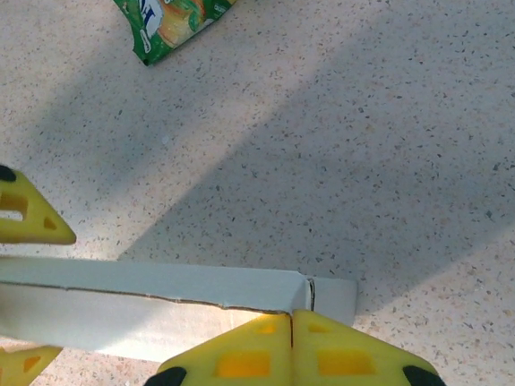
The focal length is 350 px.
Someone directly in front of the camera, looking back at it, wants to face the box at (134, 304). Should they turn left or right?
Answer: Right.
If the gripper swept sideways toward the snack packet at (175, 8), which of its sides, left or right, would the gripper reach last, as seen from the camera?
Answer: Left.
